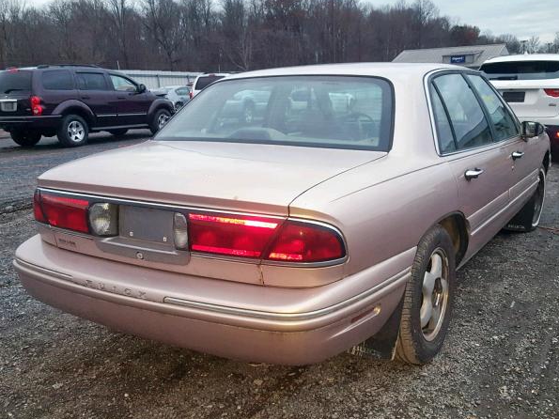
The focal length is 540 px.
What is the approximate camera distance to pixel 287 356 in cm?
199

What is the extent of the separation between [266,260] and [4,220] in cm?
460

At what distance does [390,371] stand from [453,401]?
1.18 feet

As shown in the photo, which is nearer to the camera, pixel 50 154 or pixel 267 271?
pixel 267 271

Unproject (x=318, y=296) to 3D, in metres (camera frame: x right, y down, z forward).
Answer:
(0.14, 0.32, 1.97)

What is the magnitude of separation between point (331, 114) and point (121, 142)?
11.4 m

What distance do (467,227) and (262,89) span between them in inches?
57.0

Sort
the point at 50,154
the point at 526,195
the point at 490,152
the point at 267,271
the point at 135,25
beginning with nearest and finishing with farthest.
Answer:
the point at 267,271, the point at 490,152, the point at 526,195, the point at 50,154, the point at 135,25

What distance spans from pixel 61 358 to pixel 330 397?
144 centimetres

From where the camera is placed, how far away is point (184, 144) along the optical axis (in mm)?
3004

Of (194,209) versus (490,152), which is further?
(490,152)

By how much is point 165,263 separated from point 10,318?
1720 millimetres

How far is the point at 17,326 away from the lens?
3225 mm

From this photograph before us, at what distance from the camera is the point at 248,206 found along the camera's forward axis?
2.01 meters

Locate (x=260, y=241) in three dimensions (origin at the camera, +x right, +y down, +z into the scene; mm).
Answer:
(-70, 120, 2006)

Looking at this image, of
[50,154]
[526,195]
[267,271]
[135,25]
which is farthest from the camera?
[135,25]

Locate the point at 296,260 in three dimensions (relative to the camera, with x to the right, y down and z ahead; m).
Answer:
(0.06, 0.19, 1.98)

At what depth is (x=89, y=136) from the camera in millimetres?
15123

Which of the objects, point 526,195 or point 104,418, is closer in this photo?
point 104,418

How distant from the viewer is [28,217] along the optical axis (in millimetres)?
5735

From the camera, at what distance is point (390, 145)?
261cm

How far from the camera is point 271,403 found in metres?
2.44

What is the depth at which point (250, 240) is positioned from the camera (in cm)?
202
